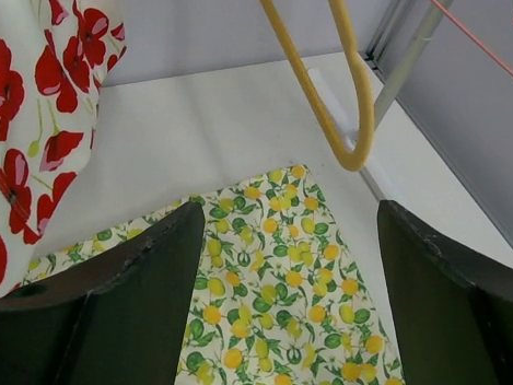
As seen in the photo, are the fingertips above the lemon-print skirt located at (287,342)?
yes
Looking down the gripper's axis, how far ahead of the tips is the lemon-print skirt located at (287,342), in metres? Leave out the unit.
0.075
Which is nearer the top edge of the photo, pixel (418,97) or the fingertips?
pixel (418,97)
